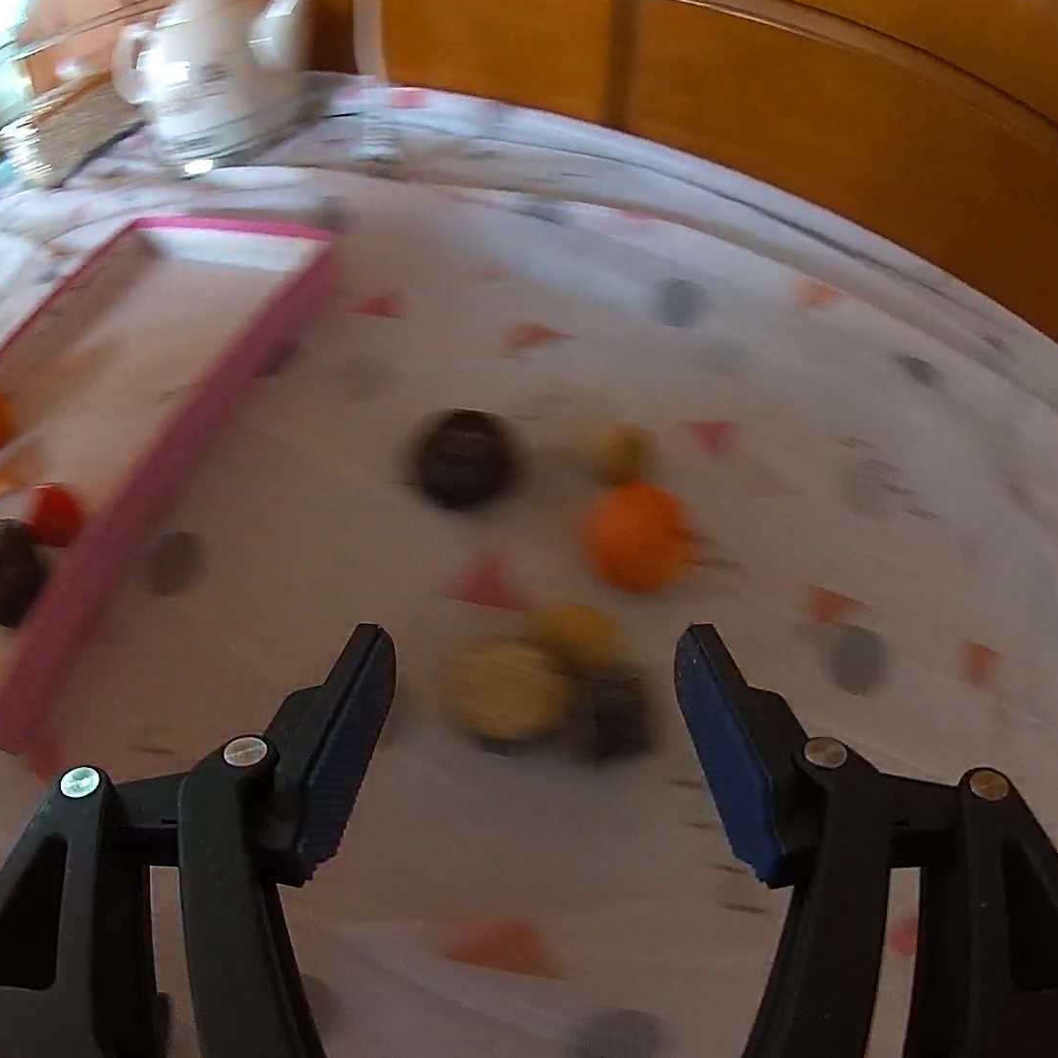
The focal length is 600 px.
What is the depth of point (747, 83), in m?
0.318
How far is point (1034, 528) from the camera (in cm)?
21.1
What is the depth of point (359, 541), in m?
0.226
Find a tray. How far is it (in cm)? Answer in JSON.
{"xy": [130, 370], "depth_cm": 27.0}
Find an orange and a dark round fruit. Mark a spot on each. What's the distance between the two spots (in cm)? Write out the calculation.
Orange: pixel (634, 532), depth ~ 20.3 cm
Dark round fruit: pixel (462, 461), depth ~ 22.6 cm
Gap across the image ~ 6.7 cm
Depth gap = 22.6 - 20.3 = 2.3 cm
Total distance = sqrt(gap across the image**2 + depth gap**2) = sqrt(6.7**2 + 2.3**2) = 7.1 cm
